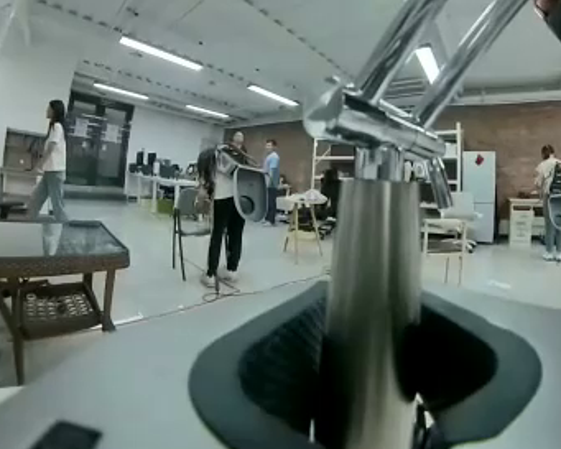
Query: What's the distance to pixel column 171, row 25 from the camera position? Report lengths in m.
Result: 2.58 m.
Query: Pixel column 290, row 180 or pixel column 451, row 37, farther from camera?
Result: Pixel column 290, row 180.
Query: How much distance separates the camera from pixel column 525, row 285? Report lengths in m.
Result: 1.65 m.
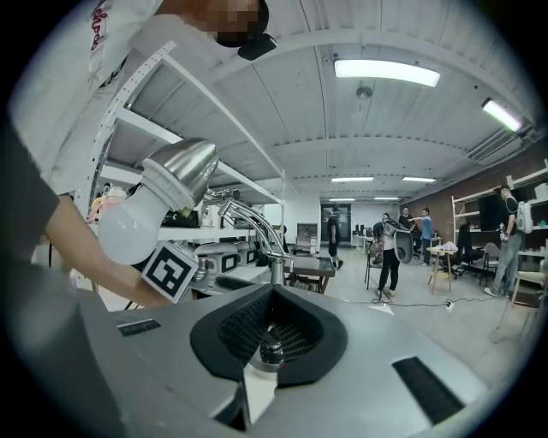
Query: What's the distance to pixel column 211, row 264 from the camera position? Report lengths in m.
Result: 0.91 m.
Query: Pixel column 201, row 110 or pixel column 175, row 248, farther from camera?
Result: Pixel column 201, row 110.
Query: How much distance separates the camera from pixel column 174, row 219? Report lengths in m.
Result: 0.71 m.
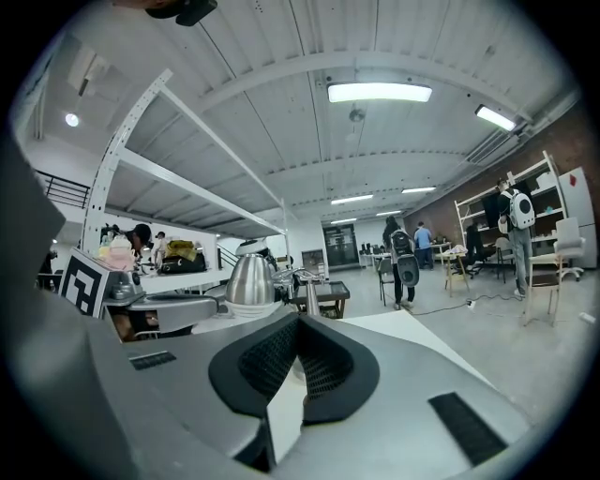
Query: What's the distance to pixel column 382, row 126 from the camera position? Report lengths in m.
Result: 1.64 m.
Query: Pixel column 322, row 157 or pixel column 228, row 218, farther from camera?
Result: Pixel column 322, row 157.
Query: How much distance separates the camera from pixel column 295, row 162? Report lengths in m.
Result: 2.49 m.
